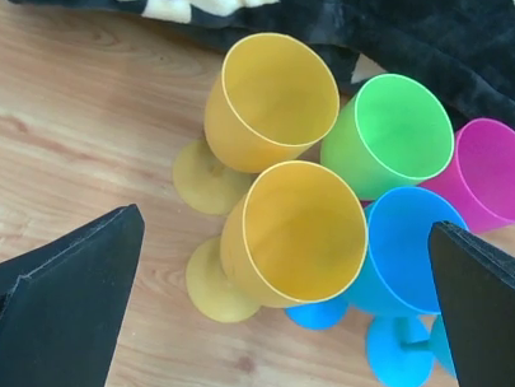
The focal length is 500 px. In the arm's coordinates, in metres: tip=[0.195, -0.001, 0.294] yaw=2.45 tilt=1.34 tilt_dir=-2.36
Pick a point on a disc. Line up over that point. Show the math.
Disc: at (218, 299)
Where the gripper would land: (149, 330)
Error right in the image: about 0.052 m
Error up in the image: about 0.029 m
Image right, in the arm's axes = (cos(yaw), sin(yaw)) = (cos(2.45), sin(2.45)) = (-0.770, 0.638)
Image up, in the arm's axes = (-sin(yaw), cos(yaw)) = (-0.638, -0.770)
Move = error right * image right + error up * image up = 0.052 * (-0.770, 0.638) + 0.029 * (-0.638, -0.770) = (-0.059, 0.011) m
Goal = tip + move = (0.195, -0.001) + (-0.059, 0.011) = (0.136, 0.010) m
Length of the move = sqrt((-0.059)^2 + 0.011^2) = 0.060 m
Lined up before moving (within 0.02 m)? 0.060 >= 0.02, so no
